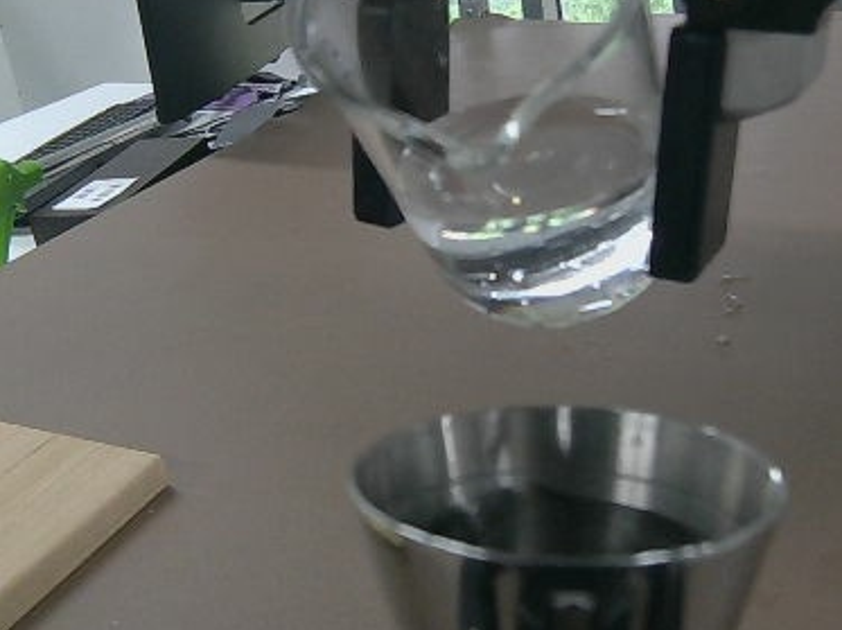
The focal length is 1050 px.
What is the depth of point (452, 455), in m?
0.182
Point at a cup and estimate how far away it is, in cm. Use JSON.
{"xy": [504, 129], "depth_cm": 14.4}
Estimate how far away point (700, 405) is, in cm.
50.3
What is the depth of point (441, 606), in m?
0.122
